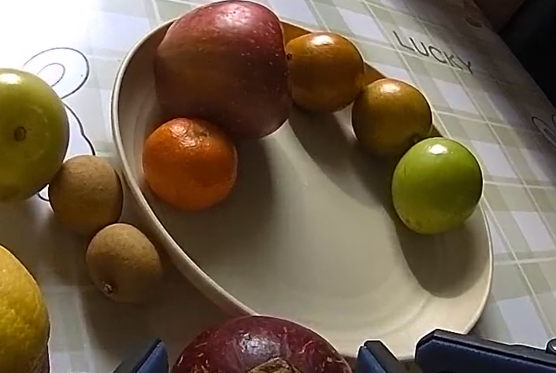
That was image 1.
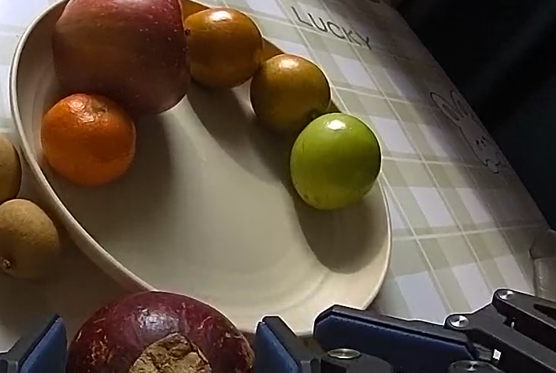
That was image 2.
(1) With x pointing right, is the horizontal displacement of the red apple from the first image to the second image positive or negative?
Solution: Negative
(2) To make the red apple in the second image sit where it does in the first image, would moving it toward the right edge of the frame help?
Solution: Yes
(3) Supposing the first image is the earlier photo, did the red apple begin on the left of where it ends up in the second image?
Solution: No
